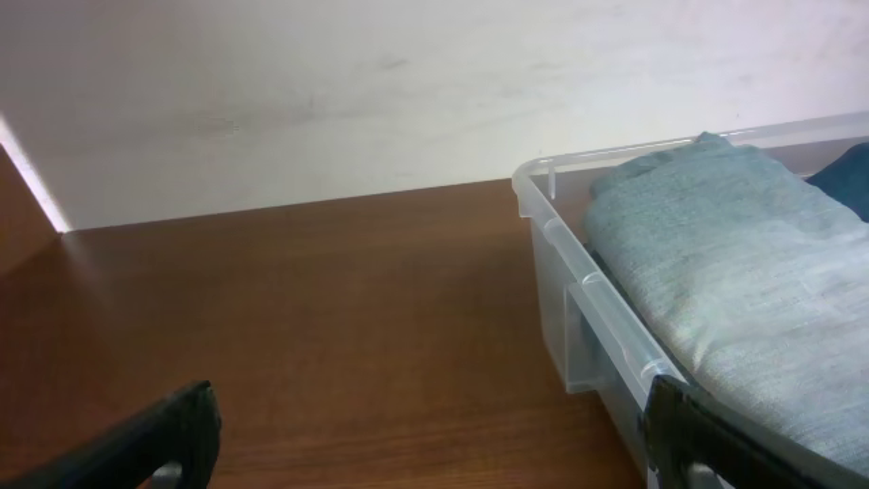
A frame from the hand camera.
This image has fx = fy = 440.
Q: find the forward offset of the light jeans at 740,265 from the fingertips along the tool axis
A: 4.3 in.
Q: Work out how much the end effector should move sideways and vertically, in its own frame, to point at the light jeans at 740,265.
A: Right: 5.7 in; down: 1.0 in.
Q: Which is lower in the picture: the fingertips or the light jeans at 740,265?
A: The fingertips.
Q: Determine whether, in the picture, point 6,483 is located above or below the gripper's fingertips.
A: Below.
